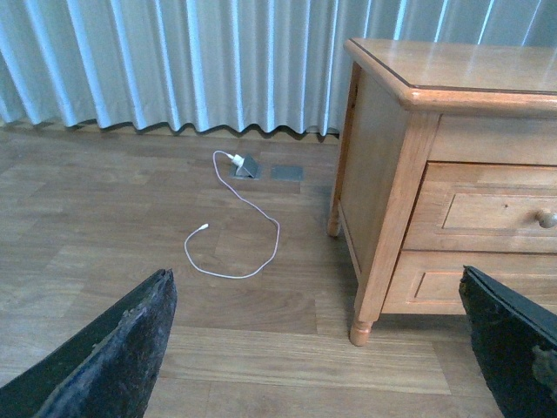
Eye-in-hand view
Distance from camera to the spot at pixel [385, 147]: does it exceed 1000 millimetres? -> No.
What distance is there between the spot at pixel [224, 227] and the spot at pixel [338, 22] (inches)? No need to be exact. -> 37 inches.
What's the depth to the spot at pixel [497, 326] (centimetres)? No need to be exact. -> 8 centimetres.
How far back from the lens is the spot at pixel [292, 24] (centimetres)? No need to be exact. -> 138 centimetres.
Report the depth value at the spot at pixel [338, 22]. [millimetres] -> 1366 millimetres.
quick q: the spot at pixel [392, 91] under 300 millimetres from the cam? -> No.
